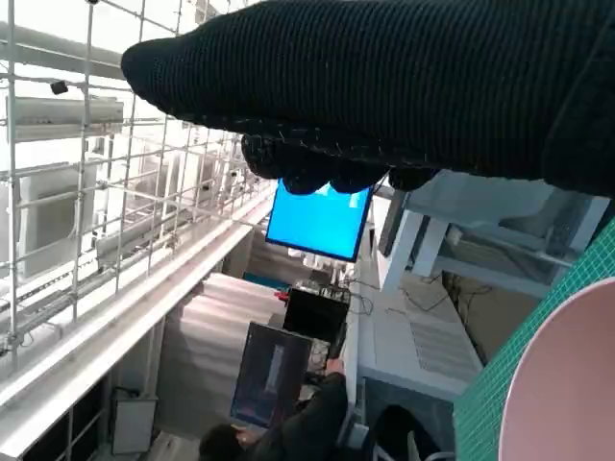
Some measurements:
how far away is the surface at (209,42) from the camera in this shot About 7 cm from the camera.
Which is farther away in this picture, the surface at (361,37) or the surface at (282,162)? The surface at (282,162) is further away.
Measure the surface at (216,123) to the glove at (404,86), straight line. roughly 4 cm
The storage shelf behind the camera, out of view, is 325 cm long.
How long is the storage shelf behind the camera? The storage shelf behind the camera is 325 cm long.
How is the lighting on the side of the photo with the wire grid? It is very bright, with the area behind the grid washed out to white.
the depth at the glove at (404,86)? The glove at (404,86) sits about 6 cm away.
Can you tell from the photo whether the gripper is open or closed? The black fingers look open, with nothing visibly held between them.
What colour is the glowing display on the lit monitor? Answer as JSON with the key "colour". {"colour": "blue"}
